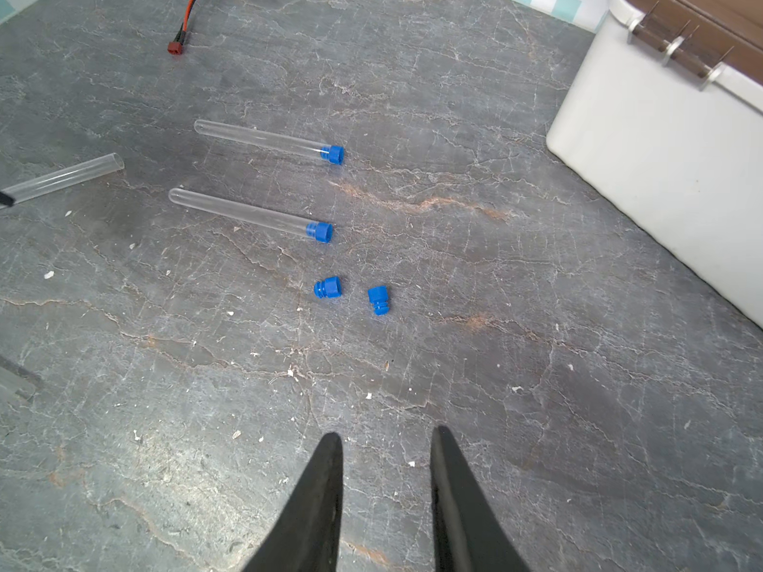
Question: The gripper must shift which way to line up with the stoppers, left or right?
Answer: Left.

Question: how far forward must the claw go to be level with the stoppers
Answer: 17.3 centimetres.

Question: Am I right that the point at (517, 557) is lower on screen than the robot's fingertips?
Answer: Yes.

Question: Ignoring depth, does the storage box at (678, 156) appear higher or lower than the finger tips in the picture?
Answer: Higher.

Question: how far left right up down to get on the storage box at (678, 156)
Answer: Right 21.4 centimetres / up 5.3 centimetres.

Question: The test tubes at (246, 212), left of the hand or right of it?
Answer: Left.

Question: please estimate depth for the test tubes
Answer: 31.1 centimetres.

